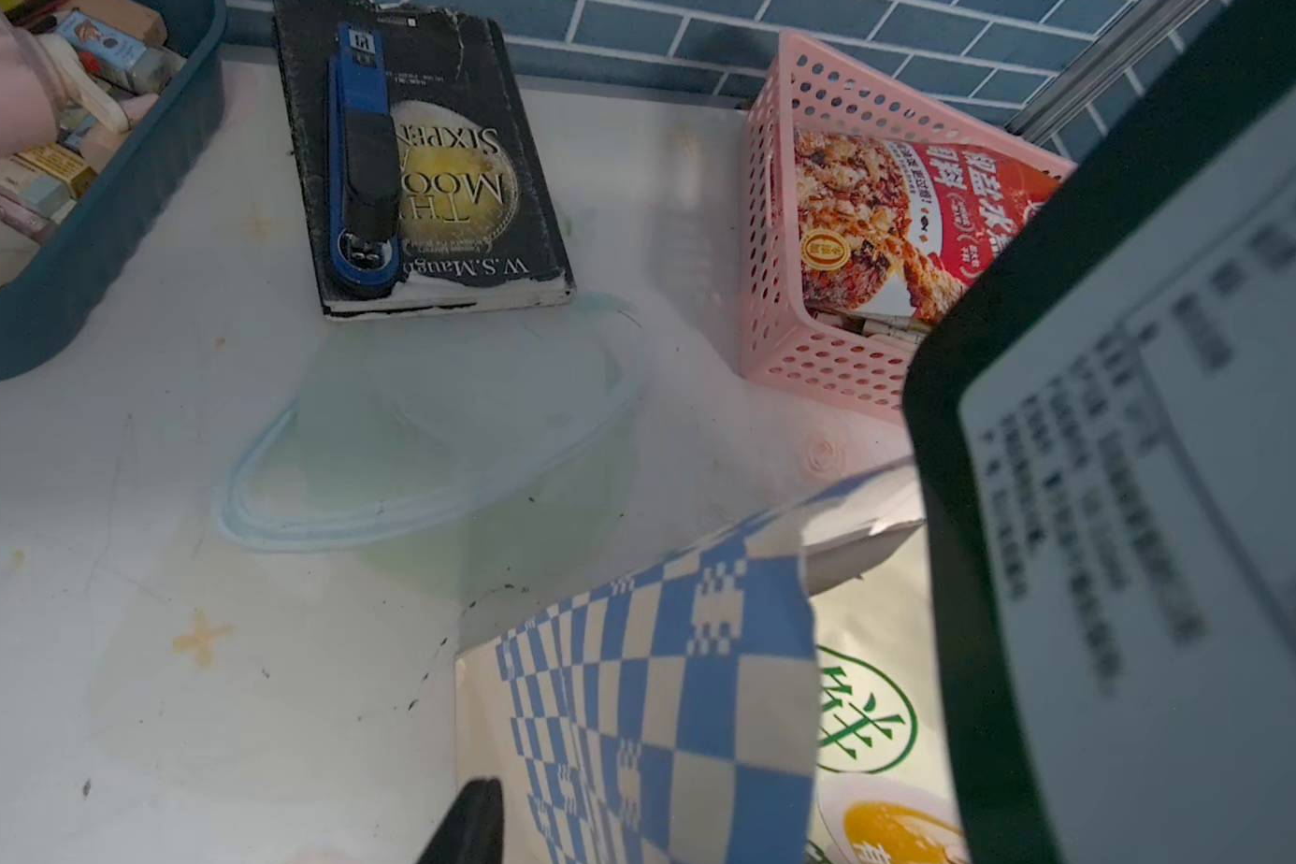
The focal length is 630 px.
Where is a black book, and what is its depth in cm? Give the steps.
Position in the image: (476, 211)
Endpoints: (297, 168), (527, 127)
Size in pixels = √((527 - 297)² + (168 - 127)²) = 234 px
Actual size ≈ 14.7 cm
Distance from the camera = focal length · actual size / size in pixels = 630 · 14.7 / 234 = 39.6 cm
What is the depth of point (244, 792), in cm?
26.8
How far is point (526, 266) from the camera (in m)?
0.389
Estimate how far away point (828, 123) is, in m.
0.543
